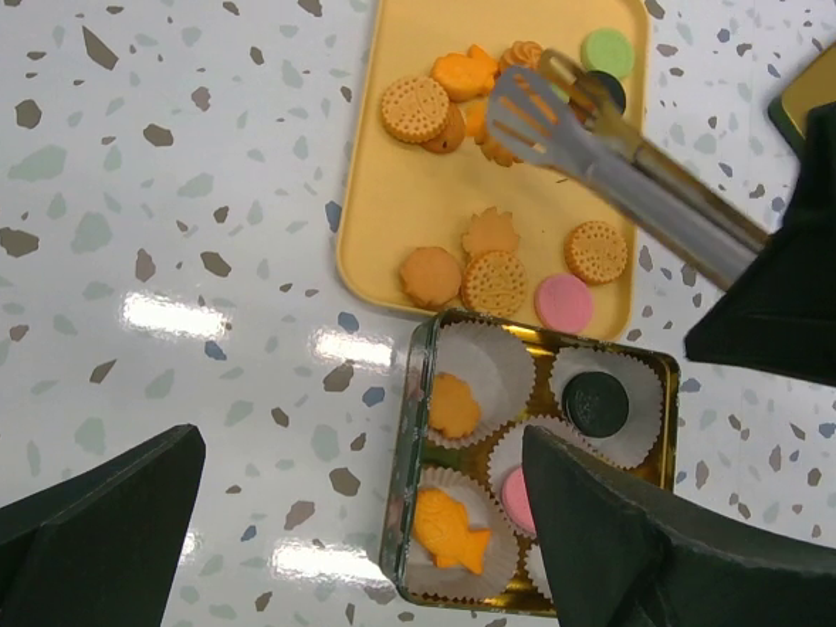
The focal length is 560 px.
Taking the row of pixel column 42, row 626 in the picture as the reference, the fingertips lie above it.
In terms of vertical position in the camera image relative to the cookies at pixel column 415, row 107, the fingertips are further down.
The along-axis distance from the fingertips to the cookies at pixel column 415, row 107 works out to 29.4 centimeters.
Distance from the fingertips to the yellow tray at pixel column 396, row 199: 26.7 centimeters.
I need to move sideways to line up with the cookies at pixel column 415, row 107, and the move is 2.7 centimeters to the right.
